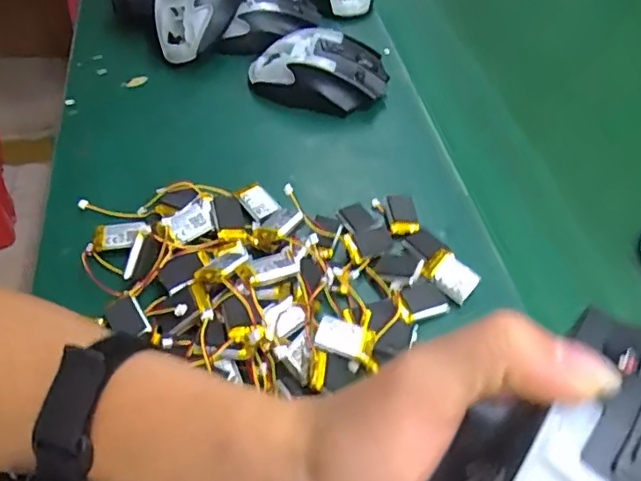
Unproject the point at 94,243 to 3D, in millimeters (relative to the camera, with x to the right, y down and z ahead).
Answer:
(-145, 2, 359)

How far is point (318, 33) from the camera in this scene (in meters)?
0.47

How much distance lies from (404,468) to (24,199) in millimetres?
1570

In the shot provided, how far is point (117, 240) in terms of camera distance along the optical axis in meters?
0.36

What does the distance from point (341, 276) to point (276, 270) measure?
4.6 cm

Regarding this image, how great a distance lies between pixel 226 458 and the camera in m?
0.19

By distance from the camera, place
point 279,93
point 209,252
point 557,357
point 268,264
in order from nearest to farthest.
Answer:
point 557,357
point 268,264
point 209,252
point 279,93

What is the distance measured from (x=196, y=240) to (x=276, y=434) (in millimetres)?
197

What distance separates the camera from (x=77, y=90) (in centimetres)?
47.1

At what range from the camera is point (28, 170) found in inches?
57.18

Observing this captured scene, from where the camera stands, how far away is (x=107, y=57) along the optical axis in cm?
50.7

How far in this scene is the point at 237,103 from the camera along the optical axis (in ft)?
1.53

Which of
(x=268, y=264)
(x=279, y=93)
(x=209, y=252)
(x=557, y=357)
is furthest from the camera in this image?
(x=279, y=93)

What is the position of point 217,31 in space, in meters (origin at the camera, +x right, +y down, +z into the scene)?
(-0.090, -0.183, 0.489)

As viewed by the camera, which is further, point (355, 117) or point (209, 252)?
point (355, 117)

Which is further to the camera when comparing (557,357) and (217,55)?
(217,55)

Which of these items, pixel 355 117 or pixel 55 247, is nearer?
pixel 55 247

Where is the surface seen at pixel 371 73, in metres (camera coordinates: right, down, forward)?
(0.042, -0.140, 0.467)

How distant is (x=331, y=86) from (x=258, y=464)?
1.130ft

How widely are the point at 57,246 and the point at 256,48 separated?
25.5 cm

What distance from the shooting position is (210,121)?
456 mm

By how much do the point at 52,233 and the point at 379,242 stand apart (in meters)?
0.22

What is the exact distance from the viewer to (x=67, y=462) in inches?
8.37
